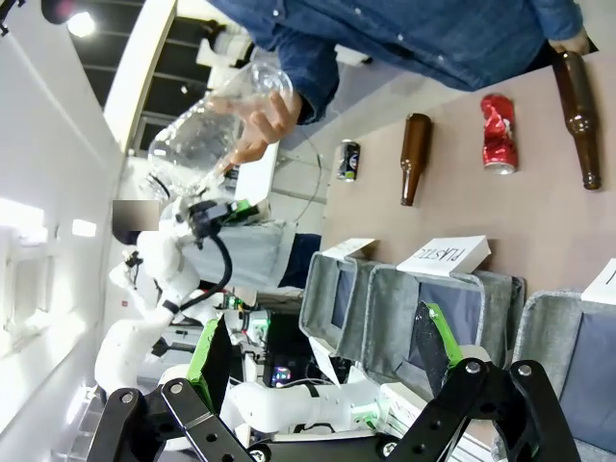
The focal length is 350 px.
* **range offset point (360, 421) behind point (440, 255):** 32.1 cm
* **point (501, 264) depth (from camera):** 44.5 cm
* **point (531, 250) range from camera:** 39.7 cm
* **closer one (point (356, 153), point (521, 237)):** point (521, 237)
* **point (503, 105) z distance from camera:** 44.0 cm
